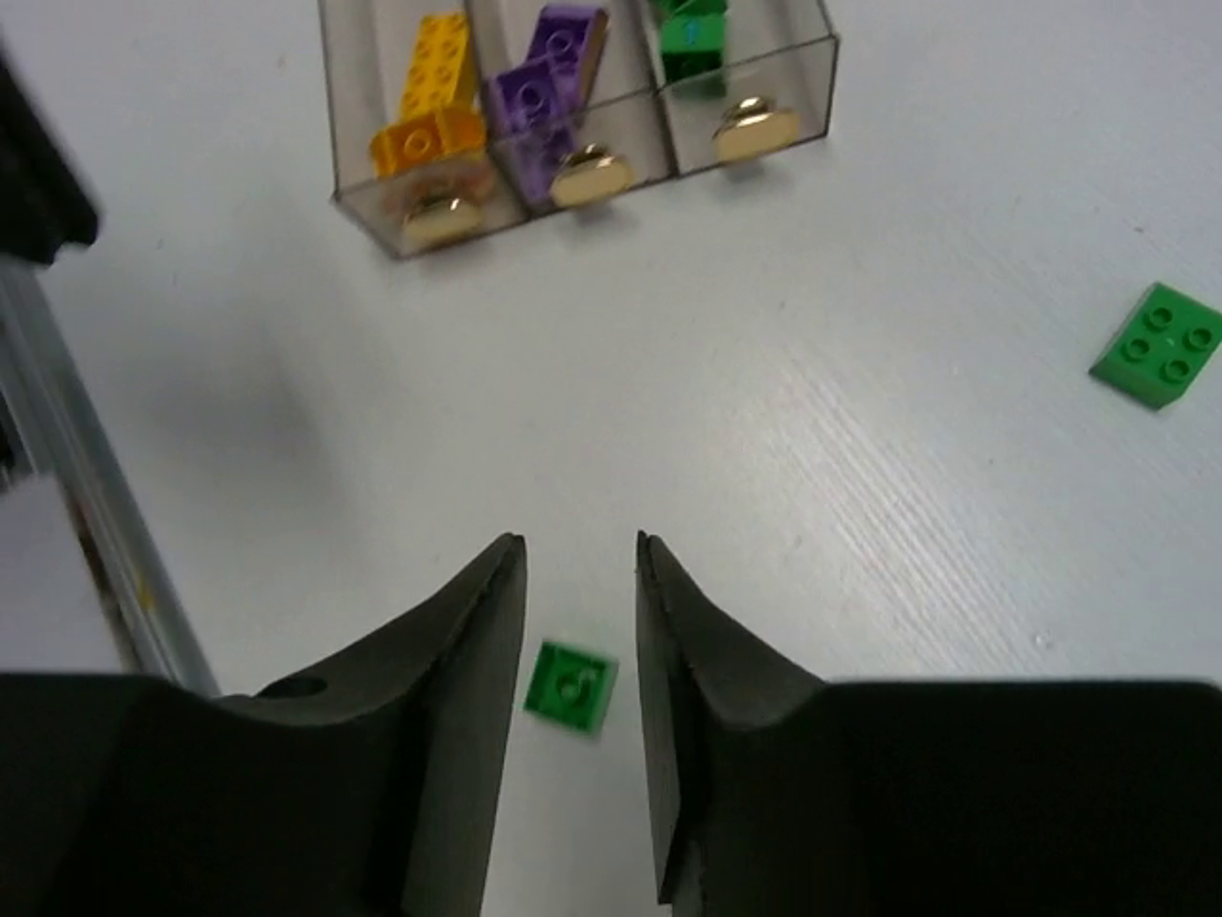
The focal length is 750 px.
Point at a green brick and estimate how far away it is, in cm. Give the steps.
Position in the image: (569, 682)
Edges: (531, 677), (608, 699)
Apparent size = sqrt((608 - 531)**2 + (699 - 677)**2) = 80 px
Actual size ~ 3.5 cm
Depth = focal length * actual size / apparent size = 750 * 3.5 / 80 = 32.8 cm
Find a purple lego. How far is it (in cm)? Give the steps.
Position in the image: (569, 33)
Edges: (532, 44), (596, 63)
Apparent size = sqrt((596 - 532)**2 + (63 - 44)**2) = 67 px
Actual size ~ 3.7 cm
Depth = focal length * actual size / apparent size = 750 * 3.7 / 67 = 41.4 cm
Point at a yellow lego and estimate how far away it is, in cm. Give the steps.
Position in the image: (443, 58)
Edges: (411, 66), (474, 66)
Apparent size = 474 - 411 = 63 px
Actual size ~ 3.4 cm
Depth = focal length * actual size / apparent size = 750 * 3.4 / 63 = 40.5 cm
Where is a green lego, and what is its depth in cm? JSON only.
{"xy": [1152, 362], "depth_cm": 29.9}
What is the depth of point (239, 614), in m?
0.386
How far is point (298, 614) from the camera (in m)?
0.378
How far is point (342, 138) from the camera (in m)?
0.439
